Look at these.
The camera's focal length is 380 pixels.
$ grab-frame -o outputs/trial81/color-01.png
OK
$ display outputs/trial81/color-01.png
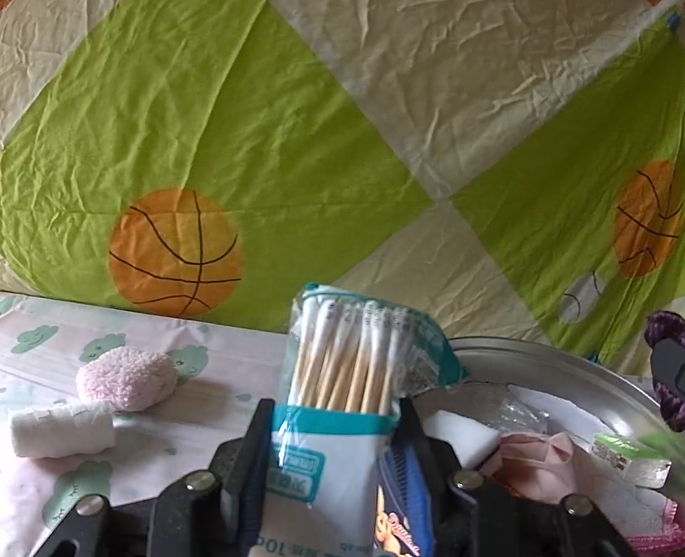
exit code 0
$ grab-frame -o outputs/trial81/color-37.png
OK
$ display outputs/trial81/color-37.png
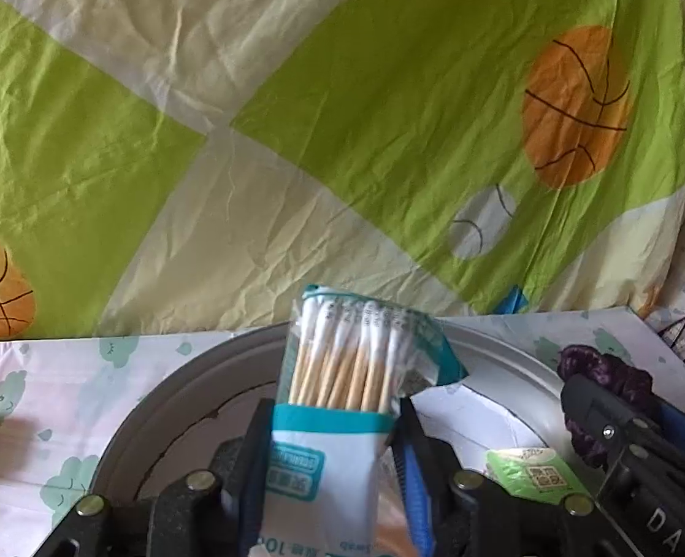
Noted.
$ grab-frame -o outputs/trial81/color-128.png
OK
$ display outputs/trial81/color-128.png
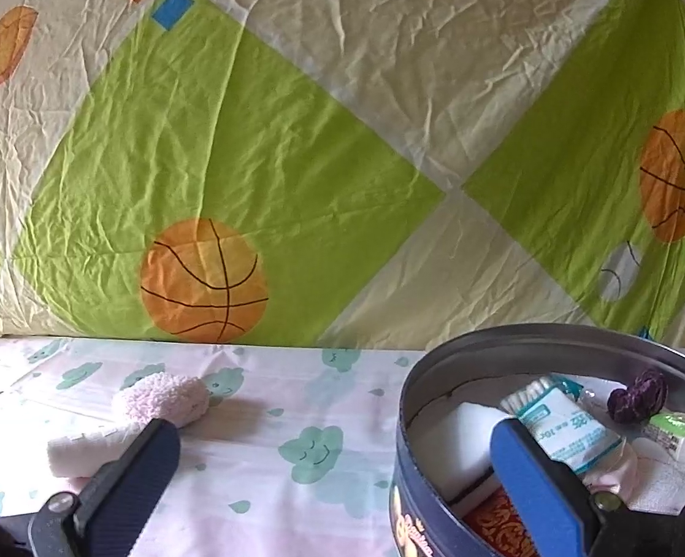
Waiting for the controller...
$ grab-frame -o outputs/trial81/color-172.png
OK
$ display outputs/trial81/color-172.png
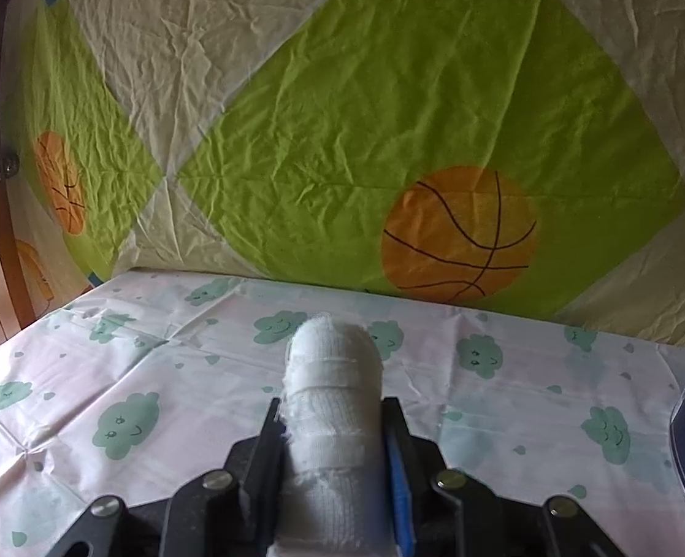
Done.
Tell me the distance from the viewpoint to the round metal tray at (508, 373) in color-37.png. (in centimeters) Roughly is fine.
22 centimetres.
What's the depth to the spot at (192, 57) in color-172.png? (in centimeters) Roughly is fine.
32 centimetres.
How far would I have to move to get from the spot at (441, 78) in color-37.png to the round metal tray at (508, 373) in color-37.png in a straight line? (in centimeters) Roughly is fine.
21 centimetres.
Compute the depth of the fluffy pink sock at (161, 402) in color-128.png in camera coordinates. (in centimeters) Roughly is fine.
25 centimetres.
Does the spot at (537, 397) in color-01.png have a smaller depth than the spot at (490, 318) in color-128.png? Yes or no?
Yes.
